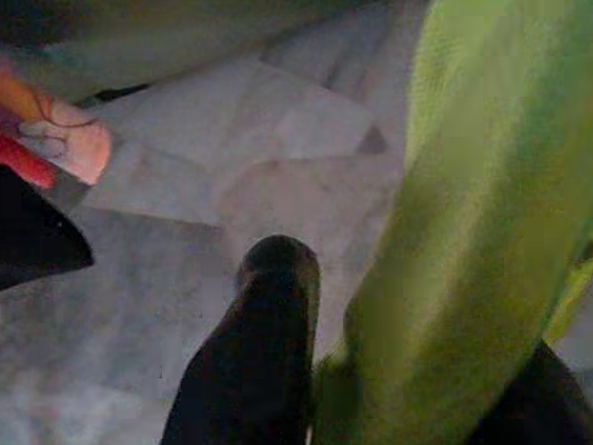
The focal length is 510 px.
If you measured straight from the spot at [197, 137] to the spot at [307, 382] with a ruler, what would you get, in millimetres?
roughly 902 mm

Now find how far the spot at [294, 123] is from the spot at [589, 16]. Report lengths in millimetres.
roughly 817 mm

If you measured straight from the spot at [206, 83] to the spot at [130, 421] with a ruler, what would you get, in millimetres?
roughly 597 mm

between the spot at [294, 123] and the spot at [589, 16] which is further from camera
the spot at [294, 123]

Which one is closer to the lens, the spot at [375, 423] or the spot at [197, 137], in this image?
the spot at [375, 423]

How much distance separates the camera from the spot at [307, 382], in millimetres?
roughly 62 mm

The spot at [130, 421] vs the spot at [206, 83], which is nearer the lens?
the spot at [130, 421]

